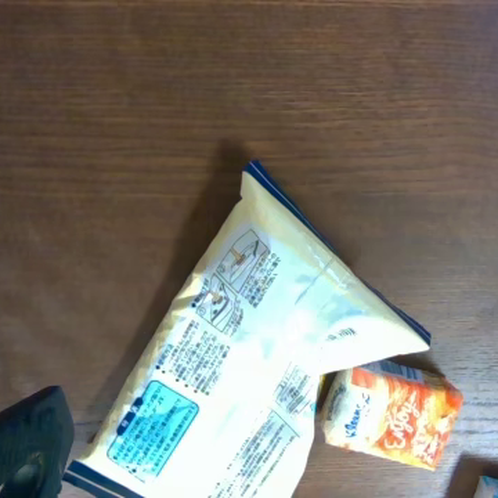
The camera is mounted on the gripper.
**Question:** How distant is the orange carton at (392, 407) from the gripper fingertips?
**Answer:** ~0.192 metres

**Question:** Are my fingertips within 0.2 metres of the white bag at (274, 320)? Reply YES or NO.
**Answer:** YES

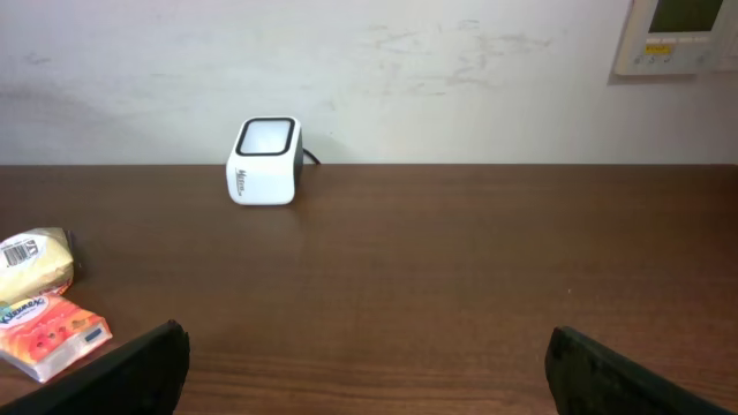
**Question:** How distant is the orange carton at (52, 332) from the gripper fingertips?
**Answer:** ~0.314 metres

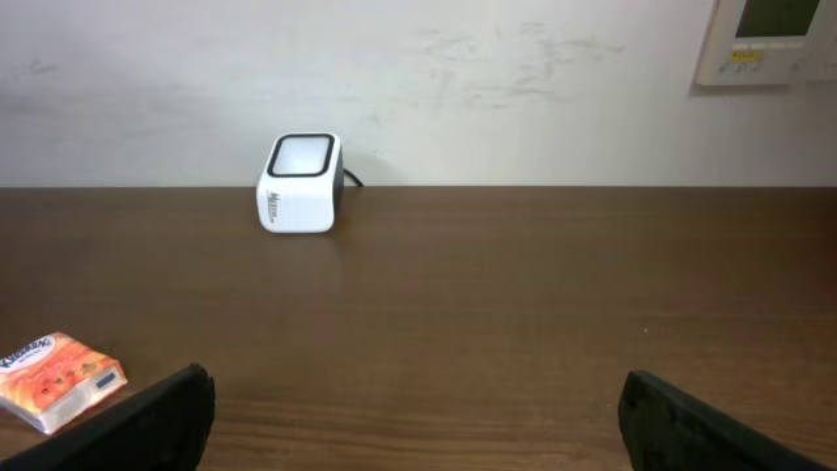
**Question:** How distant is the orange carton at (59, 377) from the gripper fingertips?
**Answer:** ~0.314 metres

